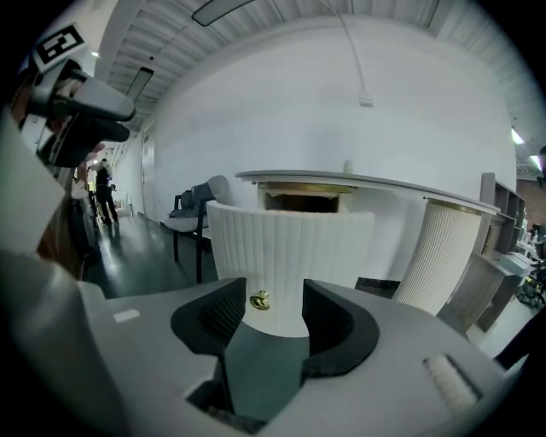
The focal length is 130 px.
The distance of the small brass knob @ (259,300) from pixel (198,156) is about 1.480m.
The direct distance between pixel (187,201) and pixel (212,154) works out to 0.492m.
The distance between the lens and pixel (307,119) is 0.720m.
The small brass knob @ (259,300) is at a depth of 0.139m.
